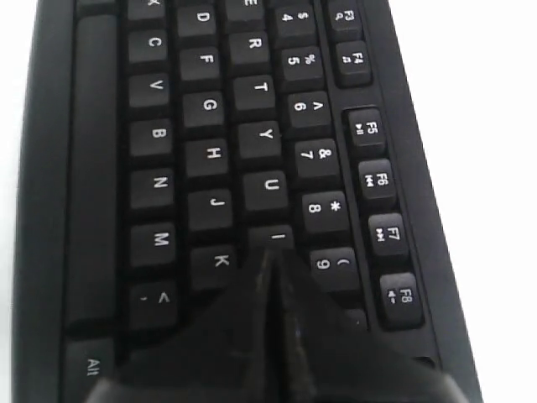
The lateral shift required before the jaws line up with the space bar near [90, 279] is 2.3 inches to the left.
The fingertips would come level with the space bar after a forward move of 0.5 inches.
